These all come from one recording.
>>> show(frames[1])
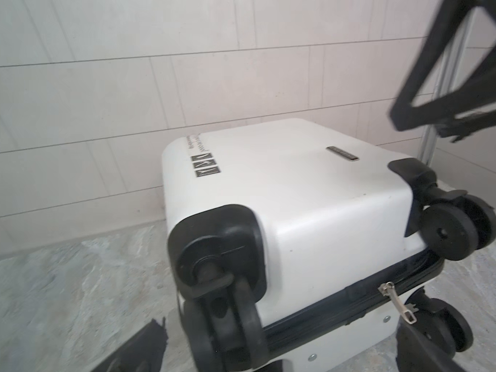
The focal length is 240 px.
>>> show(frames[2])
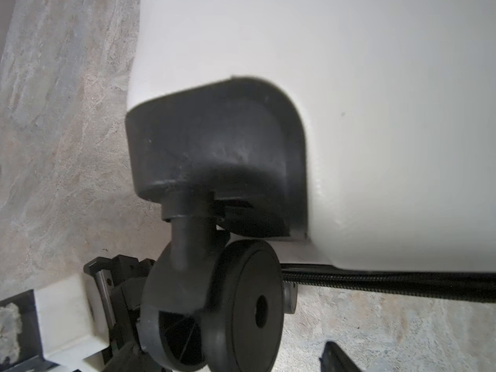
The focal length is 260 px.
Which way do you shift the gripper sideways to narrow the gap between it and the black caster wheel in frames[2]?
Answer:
left
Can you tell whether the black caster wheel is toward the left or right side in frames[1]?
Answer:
right
